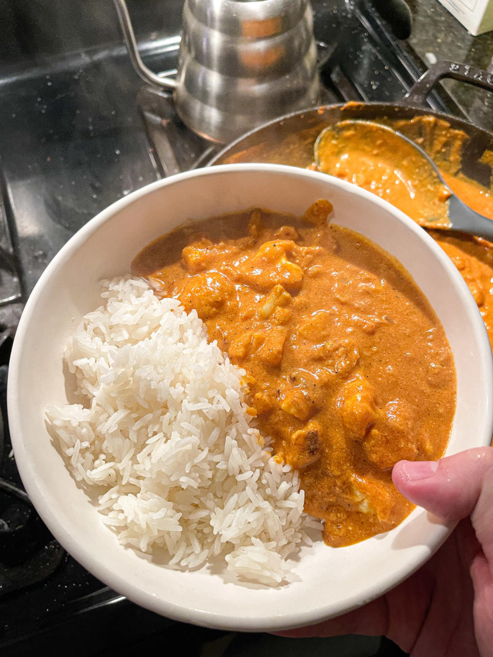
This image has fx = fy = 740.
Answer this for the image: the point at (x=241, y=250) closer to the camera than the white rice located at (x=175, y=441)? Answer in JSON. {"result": false}
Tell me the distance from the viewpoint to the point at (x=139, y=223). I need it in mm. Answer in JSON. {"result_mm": 342}
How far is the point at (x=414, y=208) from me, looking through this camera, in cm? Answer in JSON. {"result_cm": 41.5}
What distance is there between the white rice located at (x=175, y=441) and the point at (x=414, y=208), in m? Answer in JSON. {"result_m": 0.201}
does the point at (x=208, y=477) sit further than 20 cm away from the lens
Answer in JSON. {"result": true}
